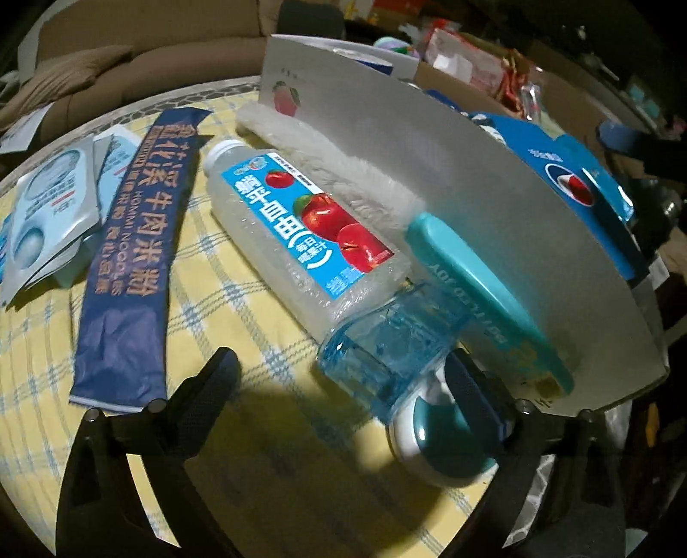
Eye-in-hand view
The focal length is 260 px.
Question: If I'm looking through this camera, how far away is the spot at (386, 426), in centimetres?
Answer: 12.3

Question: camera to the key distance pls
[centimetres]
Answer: not in the image

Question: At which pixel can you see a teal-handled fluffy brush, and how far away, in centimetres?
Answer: (472, 279), 11.3 cm

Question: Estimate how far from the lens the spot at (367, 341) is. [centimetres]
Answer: 10.3

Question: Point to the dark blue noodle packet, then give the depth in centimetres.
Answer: (132, 266), 12.0 cm

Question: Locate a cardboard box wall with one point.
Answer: (493, 214)

